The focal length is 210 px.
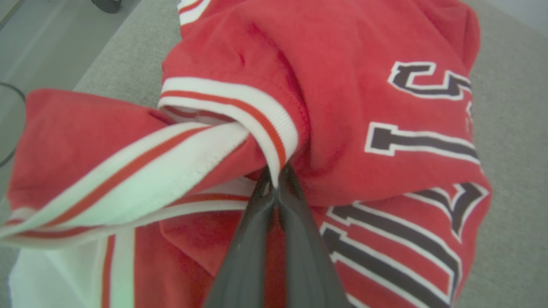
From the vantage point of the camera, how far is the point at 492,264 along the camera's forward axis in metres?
0.12

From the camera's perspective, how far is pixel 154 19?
0.16 m

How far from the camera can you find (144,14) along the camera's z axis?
0.16 m

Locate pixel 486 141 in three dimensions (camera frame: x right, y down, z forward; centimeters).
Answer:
(16.0, -1.6, 14.8)

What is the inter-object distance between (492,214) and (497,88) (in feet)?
0.38

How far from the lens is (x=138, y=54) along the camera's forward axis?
0.476 feet

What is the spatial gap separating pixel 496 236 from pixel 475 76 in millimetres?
130

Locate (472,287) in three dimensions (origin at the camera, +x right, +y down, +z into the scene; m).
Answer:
(0.123, 0.077, 0.120)

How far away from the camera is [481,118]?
15.4 cm

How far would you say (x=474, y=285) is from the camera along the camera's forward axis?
0.394 feet

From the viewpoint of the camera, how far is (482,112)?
15.6 cm

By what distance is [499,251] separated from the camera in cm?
12.7

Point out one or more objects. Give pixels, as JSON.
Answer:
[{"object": "garment", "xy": [342, 107]}]
